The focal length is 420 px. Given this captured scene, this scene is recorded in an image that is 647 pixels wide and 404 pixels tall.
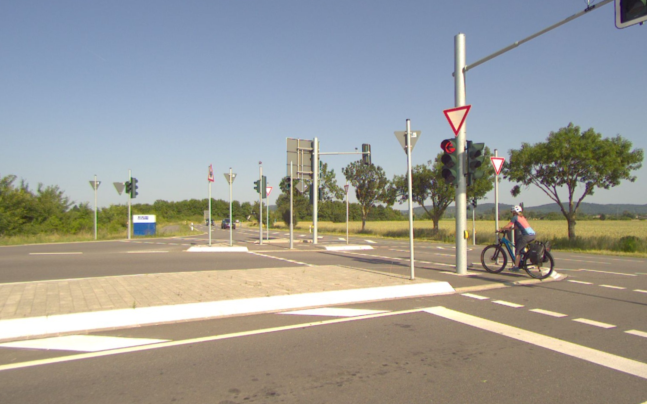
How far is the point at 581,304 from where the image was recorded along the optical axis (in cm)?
729

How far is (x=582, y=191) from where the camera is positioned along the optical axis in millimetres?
34863

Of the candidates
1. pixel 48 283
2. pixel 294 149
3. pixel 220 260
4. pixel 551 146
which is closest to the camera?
pixel 48 283

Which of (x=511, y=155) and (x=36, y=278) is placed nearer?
(x=36, y=278)

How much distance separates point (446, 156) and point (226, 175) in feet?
33.0

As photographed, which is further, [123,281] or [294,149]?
[294,149]

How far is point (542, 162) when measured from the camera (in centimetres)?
3971

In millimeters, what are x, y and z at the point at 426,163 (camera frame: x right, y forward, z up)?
(11372, 47875, 4078)

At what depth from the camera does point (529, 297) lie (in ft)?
25.5

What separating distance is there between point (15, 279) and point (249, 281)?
15.6ft

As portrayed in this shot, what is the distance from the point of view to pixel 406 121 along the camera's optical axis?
9065mm

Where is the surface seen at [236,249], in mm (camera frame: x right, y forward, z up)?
(-3466, 16669, -1805)

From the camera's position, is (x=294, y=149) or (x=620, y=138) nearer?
(x=294, y=149)

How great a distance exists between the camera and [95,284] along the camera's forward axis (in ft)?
23.0

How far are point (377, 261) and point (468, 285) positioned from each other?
15.2 feet

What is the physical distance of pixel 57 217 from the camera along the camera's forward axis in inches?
1397

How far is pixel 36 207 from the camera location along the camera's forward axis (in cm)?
3355

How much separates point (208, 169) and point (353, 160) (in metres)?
41.5

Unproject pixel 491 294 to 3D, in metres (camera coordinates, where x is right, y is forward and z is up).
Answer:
(3.07, 7.88, -1.64)

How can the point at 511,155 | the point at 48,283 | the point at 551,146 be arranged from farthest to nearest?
the point at 511,155
the point at 551,146
the point at 48,283

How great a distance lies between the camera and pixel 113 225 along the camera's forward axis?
138 ft

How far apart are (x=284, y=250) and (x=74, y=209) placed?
105 feet

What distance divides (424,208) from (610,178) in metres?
17.9
